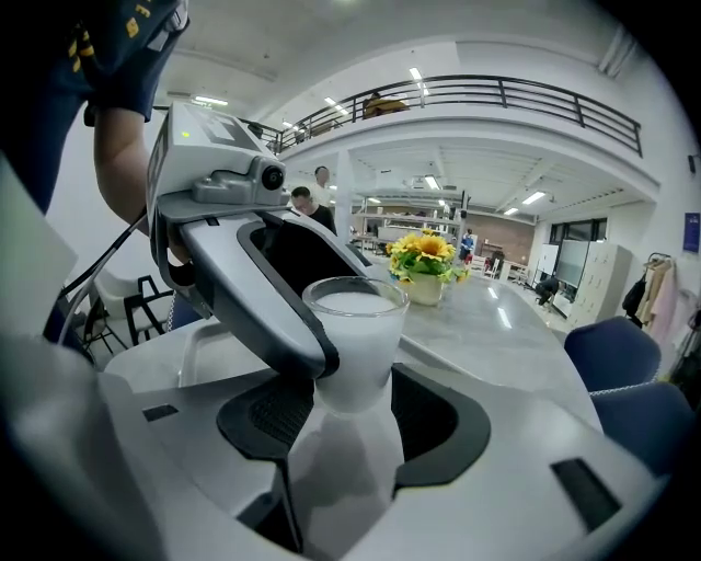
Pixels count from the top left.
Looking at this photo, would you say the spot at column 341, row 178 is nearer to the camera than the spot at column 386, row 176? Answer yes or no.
no

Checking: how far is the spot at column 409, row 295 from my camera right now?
~41 cm

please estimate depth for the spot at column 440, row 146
~199 cm

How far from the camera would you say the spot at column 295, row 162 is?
~325 cm

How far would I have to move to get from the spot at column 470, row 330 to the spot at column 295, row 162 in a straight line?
~441 cm

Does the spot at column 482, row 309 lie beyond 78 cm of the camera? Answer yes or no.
no

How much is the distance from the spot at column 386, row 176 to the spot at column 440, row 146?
~106 cm

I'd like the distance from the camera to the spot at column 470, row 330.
~29 cm

